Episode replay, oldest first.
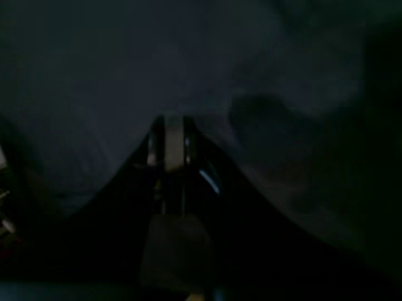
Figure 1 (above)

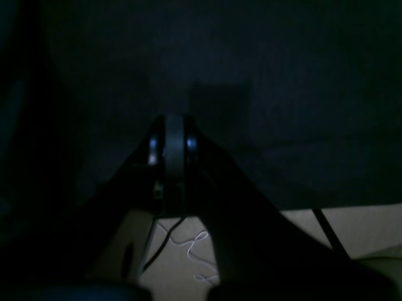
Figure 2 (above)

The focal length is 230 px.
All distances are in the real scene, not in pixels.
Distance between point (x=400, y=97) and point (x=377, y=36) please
3.8 cm

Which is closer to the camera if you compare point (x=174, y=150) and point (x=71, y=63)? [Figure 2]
point (x=174, y=150)

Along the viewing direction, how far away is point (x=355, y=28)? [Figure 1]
12.8 cm

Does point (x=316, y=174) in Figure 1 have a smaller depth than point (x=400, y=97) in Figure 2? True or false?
false

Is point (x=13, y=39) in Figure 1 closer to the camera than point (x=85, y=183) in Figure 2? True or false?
false

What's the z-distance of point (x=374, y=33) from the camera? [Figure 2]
12.4 cm

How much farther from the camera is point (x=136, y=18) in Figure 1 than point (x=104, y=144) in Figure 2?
2.8 cm

